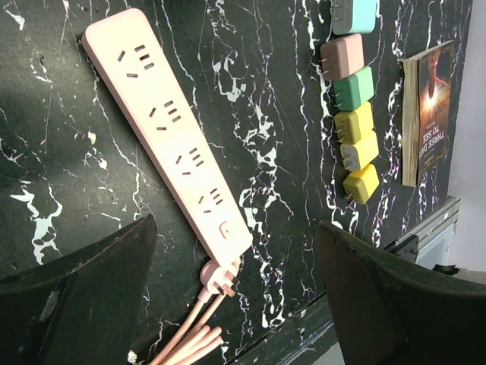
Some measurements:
[request] Using the camera's axis convention (x right, y down, z forward), give the vector in m that goes from the gripper's fingertips to the pinkish power strip.
[reply] (-0.076, -0.112, 0.046)
[request] The yellow plug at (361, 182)'s position minus the fingertip position, in camera axes x right, y down, z forward, units of m: what is it?
[reply] (0.170, -0.021, 0.251)
